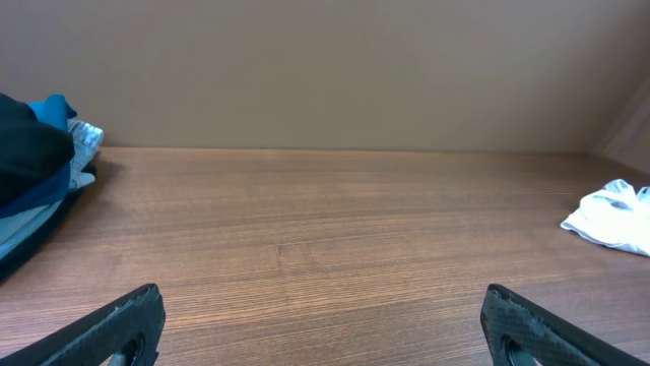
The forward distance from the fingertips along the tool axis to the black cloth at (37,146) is 9 inches.
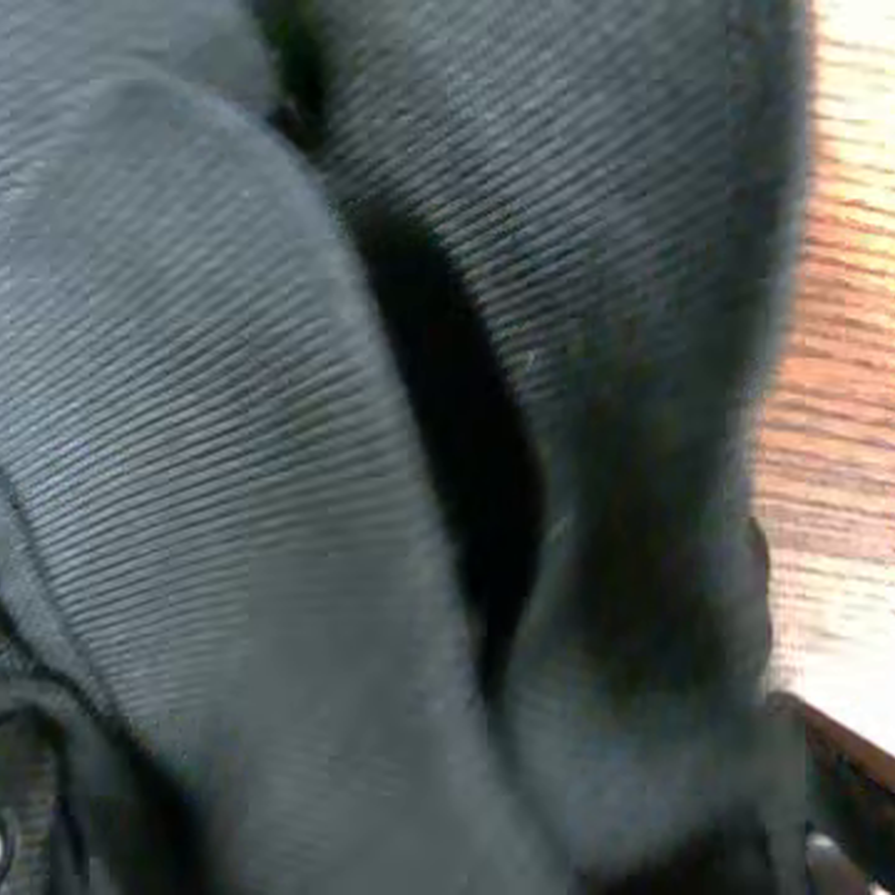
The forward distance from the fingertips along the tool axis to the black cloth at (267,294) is 1 inch.
